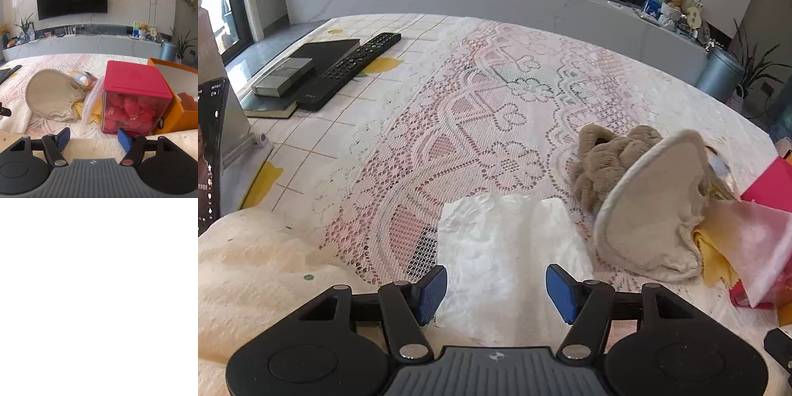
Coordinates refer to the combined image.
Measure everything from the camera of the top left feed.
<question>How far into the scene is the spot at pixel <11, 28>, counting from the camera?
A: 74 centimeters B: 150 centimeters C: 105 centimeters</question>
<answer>B: 150 centimeters</answer>
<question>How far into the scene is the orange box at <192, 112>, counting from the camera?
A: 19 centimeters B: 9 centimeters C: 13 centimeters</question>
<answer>C: 13 centimeters</answer>
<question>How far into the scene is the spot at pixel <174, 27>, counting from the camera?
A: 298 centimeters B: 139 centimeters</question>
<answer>B: 139 centimeters</answer>
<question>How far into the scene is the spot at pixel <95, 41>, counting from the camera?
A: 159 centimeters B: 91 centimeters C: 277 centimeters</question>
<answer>A: 159 centimeters</answer>
